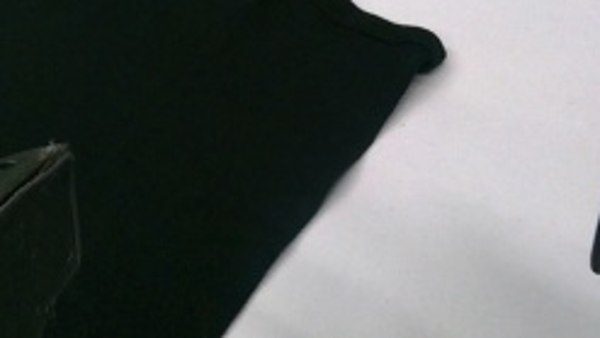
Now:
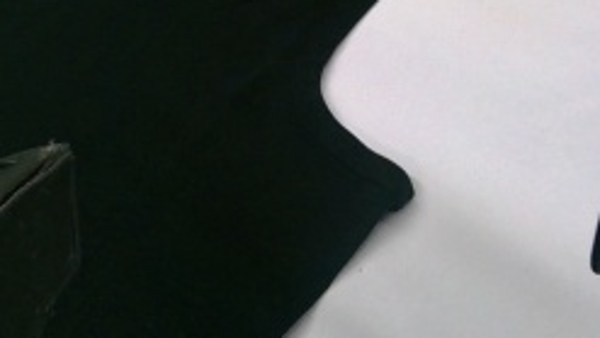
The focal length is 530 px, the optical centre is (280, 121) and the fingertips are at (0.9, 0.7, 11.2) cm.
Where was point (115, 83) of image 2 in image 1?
[133, 12]
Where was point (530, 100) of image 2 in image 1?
out of view
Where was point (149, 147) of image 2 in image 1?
[173, 56]
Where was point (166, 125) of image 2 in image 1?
[188, 36]
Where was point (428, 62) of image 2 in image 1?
out of view
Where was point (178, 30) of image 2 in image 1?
out of view
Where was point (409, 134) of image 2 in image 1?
[432, 12]
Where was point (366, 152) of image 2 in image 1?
[394, 27]
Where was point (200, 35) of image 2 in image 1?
out of view
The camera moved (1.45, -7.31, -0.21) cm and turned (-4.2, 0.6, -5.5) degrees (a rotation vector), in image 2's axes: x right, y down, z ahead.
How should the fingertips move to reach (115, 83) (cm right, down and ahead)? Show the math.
In image 1: (133, 12)
Lens distortion: small
With the camera's turn undone = (133, 12) rotated by (4.2, -0.6, 5.5) degrees = (137, -44)
Shift in y = -44 - 83 = -127 px
Pixels from centre = -44 - 121 = -165 px
Depth = (focal length * move down - pixels from centre * move ahead) / shift = (530 * (-7.31) - (-165) * (-0.21)) / (-127) = (-3874.3 - 34.65) / (-127) = -3908.95 / (-127) = 30.8 cm
Right of the camera = (x - centre x) * depth / focal length = (115 - 280) * 30.8 / 530 = -9.6 cm
Down from the camera = (y - centre y) * depth / focal length = (83 - 121) * 30.8 / 530 = -2.2 cm
Offset = (right, down, depth) - fingertips = (-9.6, -2.2, 30.8) - (0.9, 0.7, 11.2) = (-10.5, -2.9, 19.6) cm
If I closed now, would that point be between the fingertips? no
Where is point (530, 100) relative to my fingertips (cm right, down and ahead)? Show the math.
In image 1: out of view, so can't triangulate
Depth by eye: about 26.8 cm
Right of the camera = (x - centre x) * depth / focal length = (530 - 280) * 26.8 / 530 = 12.6 cm
Down from the camera = (y - centre y) * depth / focal length = (100 - 121) * 26.8 / 530 = -1.1 cm
Offset = (right, down, depth) - fingertips = (12.6, -1.1, 26.8) - (0.9, 0.7, 11.2) = (11.7, -1.8, 15.6) cm
If I closed now, would that point be between the fingertips? no
